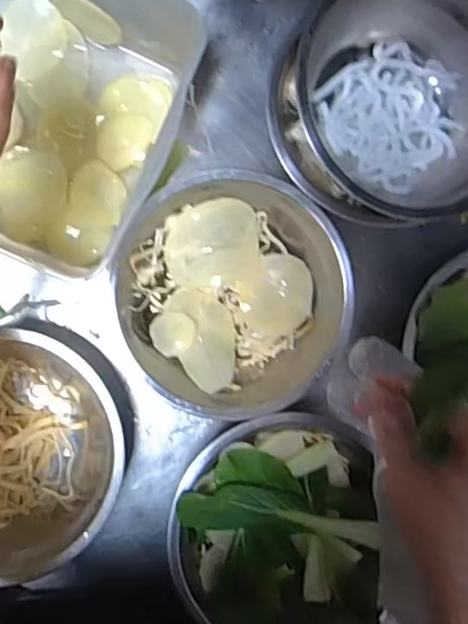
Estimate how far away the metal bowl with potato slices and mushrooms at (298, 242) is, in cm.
48.1
